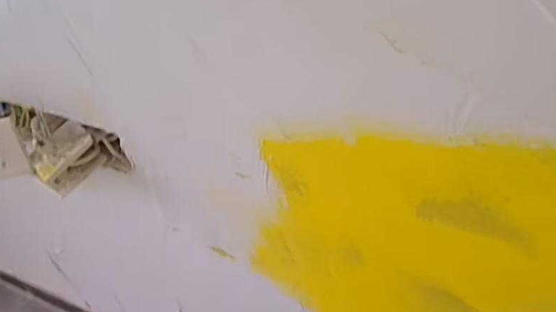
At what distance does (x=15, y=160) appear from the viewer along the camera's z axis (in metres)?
0.683

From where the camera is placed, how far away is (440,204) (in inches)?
19.53

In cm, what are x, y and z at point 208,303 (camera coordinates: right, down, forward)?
(-13.3, 28.1, 92.7)

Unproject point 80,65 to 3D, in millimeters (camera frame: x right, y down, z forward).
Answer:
(-243, -111, 585)

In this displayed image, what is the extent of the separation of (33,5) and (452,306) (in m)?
0.613

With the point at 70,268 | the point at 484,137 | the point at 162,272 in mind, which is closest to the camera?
the point at 484,137

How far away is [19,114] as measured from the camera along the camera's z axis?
73.4 centimetres

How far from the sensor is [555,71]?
376 mm

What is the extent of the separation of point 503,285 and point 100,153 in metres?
0.535

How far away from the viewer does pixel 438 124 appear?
0.442 meters

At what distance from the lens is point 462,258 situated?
525 millimetres

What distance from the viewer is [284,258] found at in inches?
25.91

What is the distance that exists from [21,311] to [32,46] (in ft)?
2.704

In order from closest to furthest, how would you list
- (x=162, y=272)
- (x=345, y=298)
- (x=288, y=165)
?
1. (x=288, y=165)
2. (x=345, y=298)
3. (x=162, y=272)

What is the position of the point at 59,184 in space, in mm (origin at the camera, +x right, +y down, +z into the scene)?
(-309, 40, 672)

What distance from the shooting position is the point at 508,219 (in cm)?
47.2

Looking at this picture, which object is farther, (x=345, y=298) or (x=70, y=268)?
(x=70, y=268)

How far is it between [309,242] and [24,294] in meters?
0.934

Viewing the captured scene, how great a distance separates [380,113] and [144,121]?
11.65 inches

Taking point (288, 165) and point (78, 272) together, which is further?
point (78, 272)

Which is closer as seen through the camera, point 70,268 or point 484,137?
point 484,137

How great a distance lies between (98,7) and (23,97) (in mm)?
244

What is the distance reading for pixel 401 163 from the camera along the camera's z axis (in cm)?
48.2
